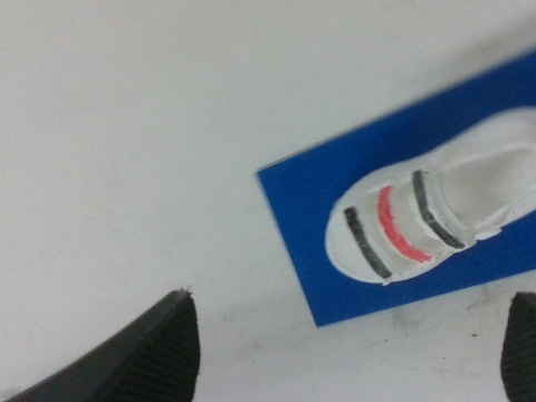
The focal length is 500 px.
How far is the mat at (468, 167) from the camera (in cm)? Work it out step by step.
Physical span ~ 10.5 cm
Endpoints: (440, 94), (511, 275)
Span in the image = sqrt((511 - 440)**2 + (275 - 94)**2) = 194 px
Depth = focal length * physical span / span in the image = 500 * 10.5 / 194 = 27.1 cm
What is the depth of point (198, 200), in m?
0.332
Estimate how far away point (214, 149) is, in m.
0.324
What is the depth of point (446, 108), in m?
0.275
